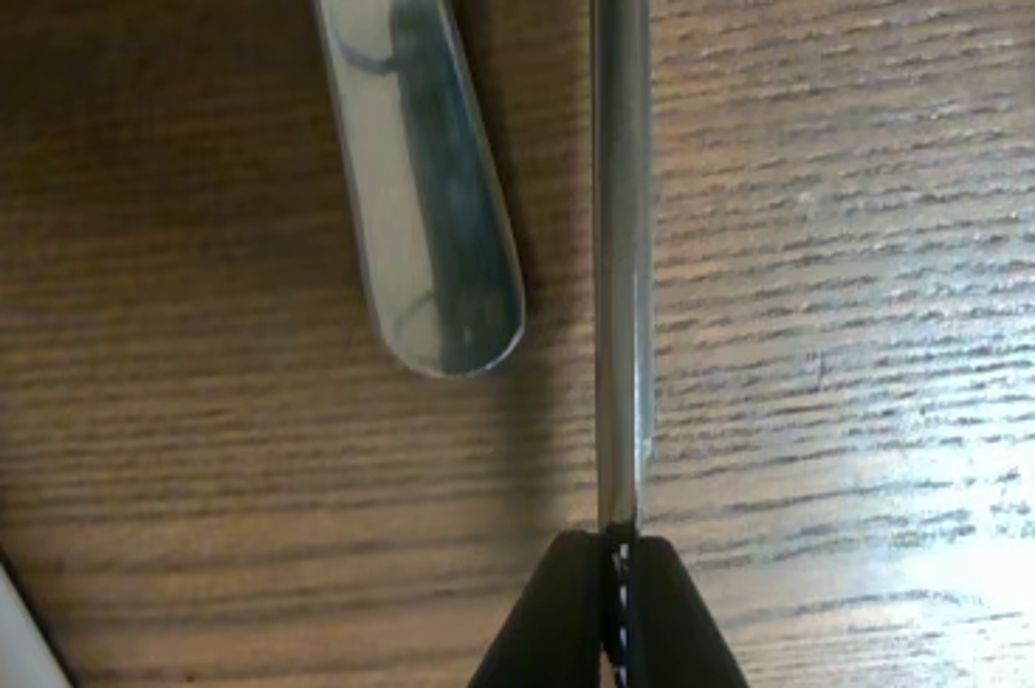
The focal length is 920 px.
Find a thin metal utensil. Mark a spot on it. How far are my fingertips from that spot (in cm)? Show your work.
Where the fingertips would meet: pixel (601, 578), depth ≈ 9.5 cm
Thin metal utensil: pixel (432, 229), depth ≈ 10.7 cm
Ahead = object depth − fingertip depth = 10.7 − 9.5 = 1.2 cm
Right of the fingertips ≈ -2.0 cm
Down from the fingertips ≈ -3.6 cm
Straight-line distance = √(ahead² + right² + down²) = √(1.2² + (-2.0)² + (-3.6)²) = 4.3 cm
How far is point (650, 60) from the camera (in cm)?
10.1
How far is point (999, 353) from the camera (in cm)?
11.2
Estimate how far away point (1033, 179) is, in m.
0.104
